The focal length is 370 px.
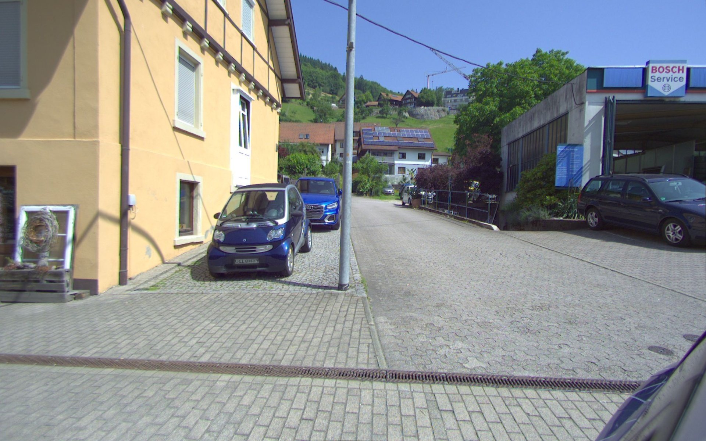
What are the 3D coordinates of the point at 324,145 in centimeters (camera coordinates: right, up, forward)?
(-508, 1441, 7694)

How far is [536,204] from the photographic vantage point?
13.6 meters

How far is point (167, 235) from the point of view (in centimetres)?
749

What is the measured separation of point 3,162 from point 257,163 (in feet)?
23.9

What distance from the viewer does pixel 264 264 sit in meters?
6.25

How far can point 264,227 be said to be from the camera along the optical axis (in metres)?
6.31

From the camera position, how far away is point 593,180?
10.7 meters

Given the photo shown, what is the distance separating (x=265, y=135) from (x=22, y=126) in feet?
26.4

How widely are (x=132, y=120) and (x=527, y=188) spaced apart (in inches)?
538

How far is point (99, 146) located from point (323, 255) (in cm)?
436

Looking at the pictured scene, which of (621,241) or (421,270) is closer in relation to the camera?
(421,270)

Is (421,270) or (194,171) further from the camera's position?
(194,171)

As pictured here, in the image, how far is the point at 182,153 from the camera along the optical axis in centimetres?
801

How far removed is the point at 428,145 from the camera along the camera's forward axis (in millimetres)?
73123

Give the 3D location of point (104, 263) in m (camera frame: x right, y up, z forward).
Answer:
(-3.86, -0.73, 5.78)

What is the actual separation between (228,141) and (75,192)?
499 centimetres

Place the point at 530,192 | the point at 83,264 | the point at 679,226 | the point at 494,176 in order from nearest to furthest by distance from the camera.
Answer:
the point at 83,264 → the point at 679,226 → the point at 530,192 → the point at 494,176

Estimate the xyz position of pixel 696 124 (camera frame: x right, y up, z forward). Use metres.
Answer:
(17.77, 4.51, 18.63)

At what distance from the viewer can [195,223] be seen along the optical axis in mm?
8725

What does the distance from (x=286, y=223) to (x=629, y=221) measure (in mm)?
8546

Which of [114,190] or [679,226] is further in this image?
[679,226]

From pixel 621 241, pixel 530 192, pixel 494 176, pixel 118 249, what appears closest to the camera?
pixel 118 249

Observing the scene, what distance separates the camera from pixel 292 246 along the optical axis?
21.5ft
